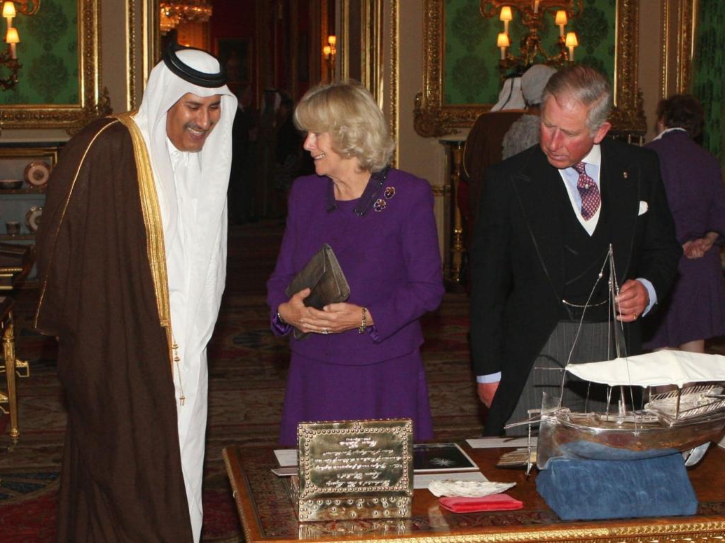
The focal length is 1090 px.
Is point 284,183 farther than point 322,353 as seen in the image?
Yes

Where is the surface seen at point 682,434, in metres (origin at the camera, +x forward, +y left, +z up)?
(2.41, -0.71, -0.36)

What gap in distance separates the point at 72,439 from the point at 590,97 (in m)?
1.77

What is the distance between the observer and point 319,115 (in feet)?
10.5

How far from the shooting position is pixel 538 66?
620 cm

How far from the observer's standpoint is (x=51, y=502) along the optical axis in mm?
4631

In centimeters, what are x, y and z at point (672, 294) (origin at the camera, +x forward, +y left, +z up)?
(561, -160, -12)

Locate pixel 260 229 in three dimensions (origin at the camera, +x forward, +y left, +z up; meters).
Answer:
(15.46, 1.45, 0.59)

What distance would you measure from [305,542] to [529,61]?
916 centimetres

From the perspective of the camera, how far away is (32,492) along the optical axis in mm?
4776

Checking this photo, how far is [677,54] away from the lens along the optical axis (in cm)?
1097

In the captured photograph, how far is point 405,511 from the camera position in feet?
7.78

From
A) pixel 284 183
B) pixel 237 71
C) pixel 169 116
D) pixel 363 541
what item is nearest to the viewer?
pixel 363 541

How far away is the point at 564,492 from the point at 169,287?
1.37 m

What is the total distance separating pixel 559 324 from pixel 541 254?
0.21 meters

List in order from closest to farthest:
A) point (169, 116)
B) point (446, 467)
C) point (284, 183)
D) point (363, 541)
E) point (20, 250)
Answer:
point (363, 541), point (446, 467), point (169, 116), point (20, 250), point (284, 183)

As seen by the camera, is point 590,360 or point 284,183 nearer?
point 590,360

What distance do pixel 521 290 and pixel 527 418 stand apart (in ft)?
1.22

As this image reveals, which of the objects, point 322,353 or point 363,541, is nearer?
point 363,541

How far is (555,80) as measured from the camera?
3.01 m

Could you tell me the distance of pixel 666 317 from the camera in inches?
223

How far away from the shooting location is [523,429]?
3147 mm

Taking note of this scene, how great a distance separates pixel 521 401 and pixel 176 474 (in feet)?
3.35
